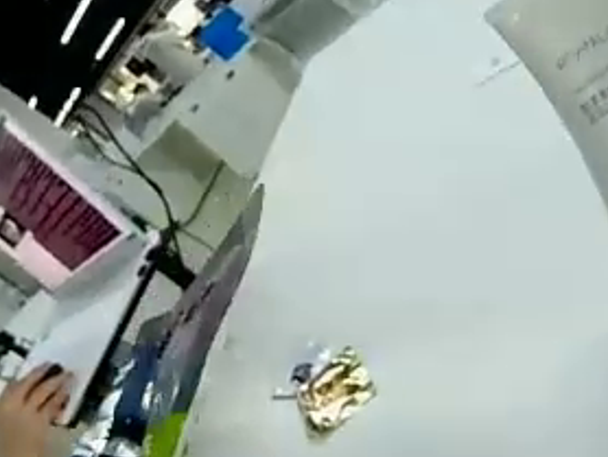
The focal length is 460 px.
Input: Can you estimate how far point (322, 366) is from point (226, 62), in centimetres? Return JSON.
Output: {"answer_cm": 274.4}
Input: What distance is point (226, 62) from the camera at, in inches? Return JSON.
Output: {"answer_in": 111.1}
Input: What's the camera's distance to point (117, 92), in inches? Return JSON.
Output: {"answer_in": 208.8}
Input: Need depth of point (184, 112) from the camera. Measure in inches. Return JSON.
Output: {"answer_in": 116.0}
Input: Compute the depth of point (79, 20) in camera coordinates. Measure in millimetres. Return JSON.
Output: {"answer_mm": 4925}
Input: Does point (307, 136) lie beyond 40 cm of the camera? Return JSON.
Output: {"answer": true}
